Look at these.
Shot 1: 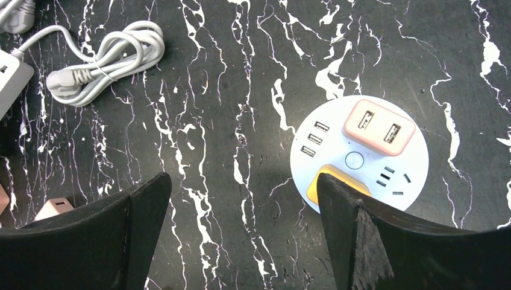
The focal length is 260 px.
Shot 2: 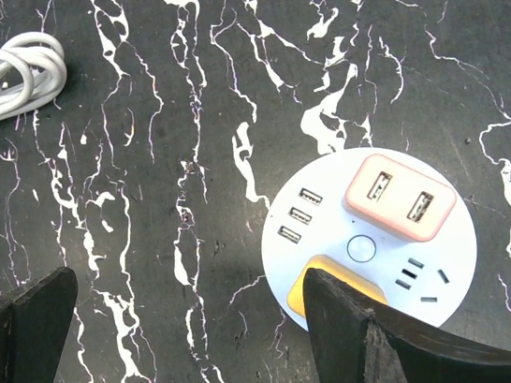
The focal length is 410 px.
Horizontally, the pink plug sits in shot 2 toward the right.
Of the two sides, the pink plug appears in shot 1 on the right.
